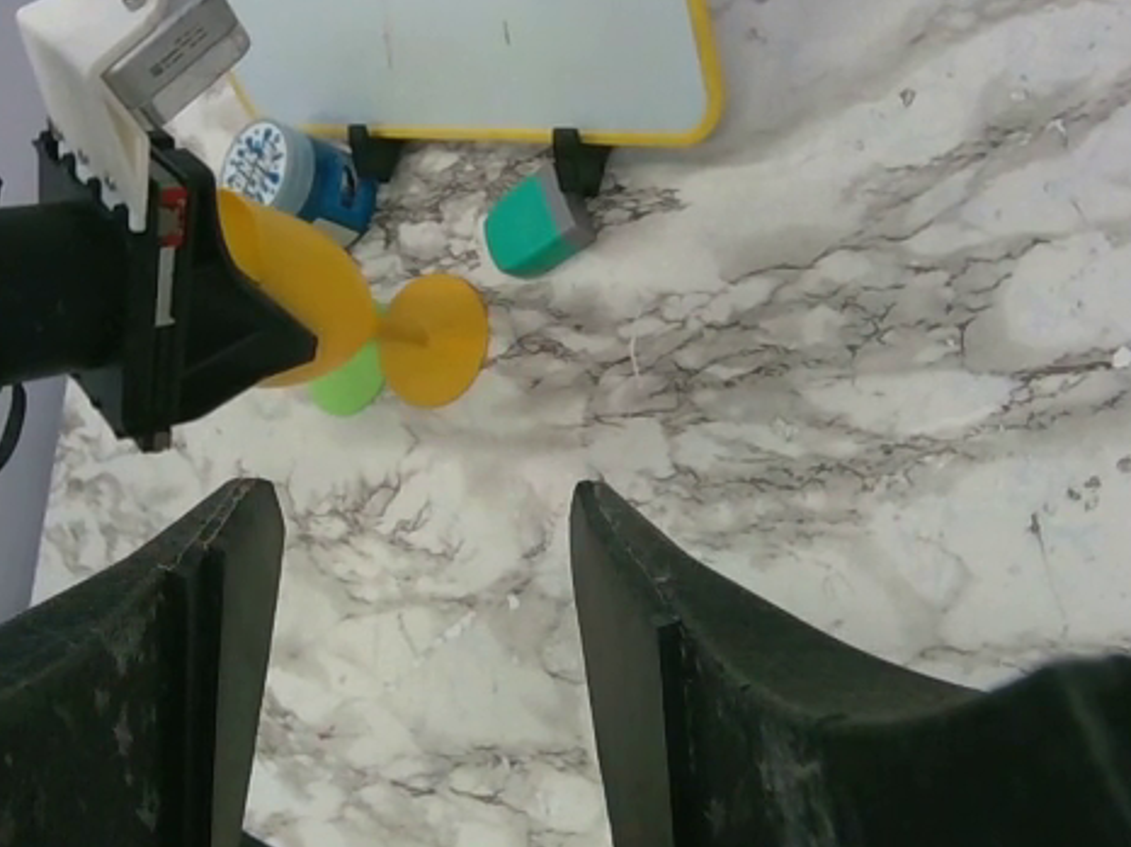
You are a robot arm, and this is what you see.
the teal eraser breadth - 5.4 centimetres
